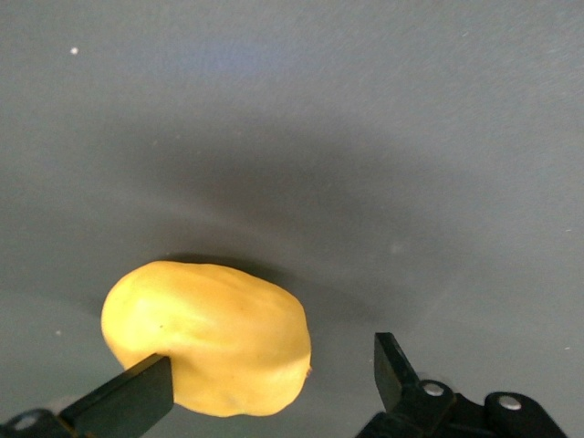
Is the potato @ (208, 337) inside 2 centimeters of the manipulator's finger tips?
no
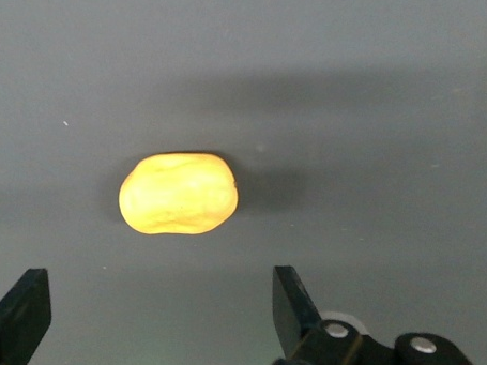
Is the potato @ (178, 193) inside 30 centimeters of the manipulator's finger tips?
yes
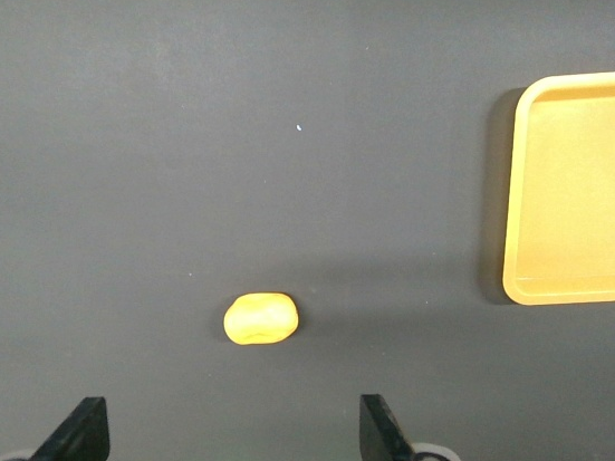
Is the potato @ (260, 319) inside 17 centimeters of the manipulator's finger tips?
no
